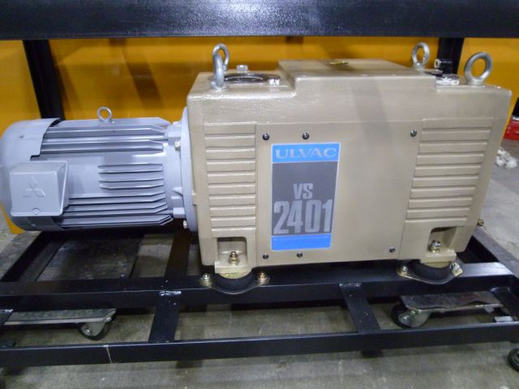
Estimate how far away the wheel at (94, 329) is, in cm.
85.4
